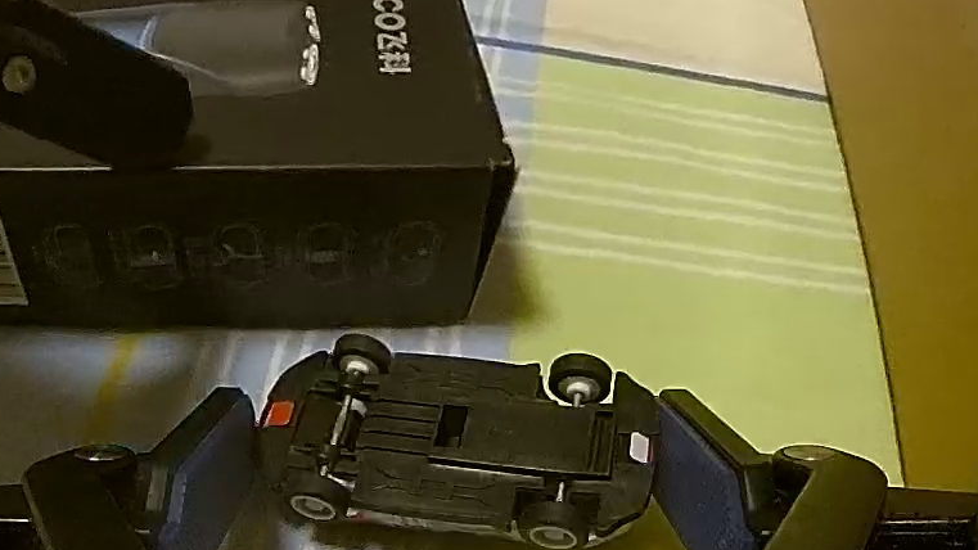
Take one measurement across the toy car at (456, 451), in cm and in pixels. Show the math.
True size ≈ 2.6 cm
Endpoints: (448, 530), (466, 357)
Size in pixels = √((466 - 448)² + (530 - 357)²) = 174 px
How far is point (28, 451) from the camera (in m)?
0.16
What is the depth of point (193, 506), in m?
0.11
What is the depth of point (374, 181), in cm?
16.5
